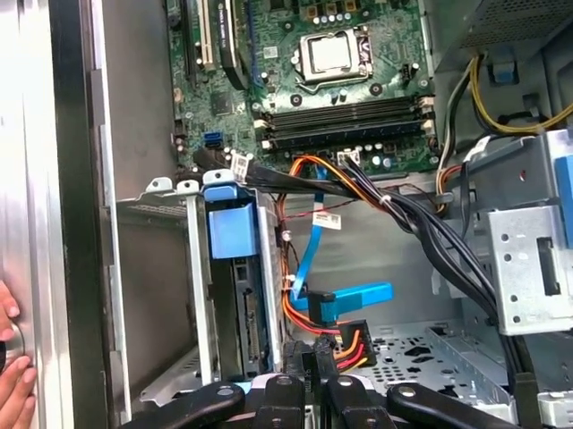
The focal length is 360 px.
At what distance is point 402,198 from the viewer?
268 mm

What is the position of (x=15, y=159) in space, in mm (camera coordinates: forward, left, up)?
(381, 293, 65)

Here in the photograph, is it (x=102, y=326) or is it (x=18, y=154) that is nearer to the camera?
(x=102, y=326)

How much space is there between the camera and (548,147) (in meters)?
0.176

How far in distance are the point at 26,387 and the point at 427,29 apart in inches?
20.93

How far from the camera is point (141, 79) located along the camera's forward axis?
0.950 ft

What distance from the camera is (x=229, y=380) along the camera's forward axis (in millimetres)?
189

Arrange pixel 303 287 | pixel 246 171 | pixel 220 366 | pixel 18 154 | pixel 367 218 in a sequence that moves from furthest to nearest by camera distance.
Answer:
1. pixel 18 154
2. pixel 367 218
3. pixel 303 287
4. pixel 246 171
5. pixel 220 366

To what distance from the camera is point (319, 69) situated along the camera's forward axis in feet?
1.083

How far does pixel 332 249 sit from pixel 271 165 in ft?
0.325

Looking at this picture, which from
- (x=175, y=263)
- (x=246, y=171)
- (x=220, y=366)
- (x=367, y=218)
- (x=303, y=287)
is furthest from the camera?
(x=367, y=218)

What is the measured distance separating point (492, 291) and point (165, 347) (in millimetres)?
229

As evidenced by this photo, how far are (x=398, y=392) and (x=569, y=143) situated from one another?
0.153m

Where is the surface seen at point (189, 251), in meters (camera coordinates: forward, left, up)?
(0.353, 0.095, -0.032)

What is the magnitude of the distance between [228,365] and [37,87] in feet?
1.251

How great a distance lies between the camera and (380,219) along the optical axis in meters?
0.340

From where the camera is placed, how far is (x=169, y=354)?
0.906 feet

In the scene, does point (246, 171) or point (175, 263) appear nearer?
point (246, 171)

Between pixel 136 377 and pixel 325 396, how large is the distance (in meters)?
0.157

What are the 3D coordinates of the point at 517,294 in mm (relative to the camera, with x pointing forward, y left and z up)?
(171, -113, -37)

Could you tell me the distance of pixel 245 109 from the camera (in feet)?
1.114

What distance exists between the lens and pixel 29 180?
14.90 inches

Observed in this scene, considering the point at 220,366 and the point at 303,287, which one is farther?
the point at 303,287
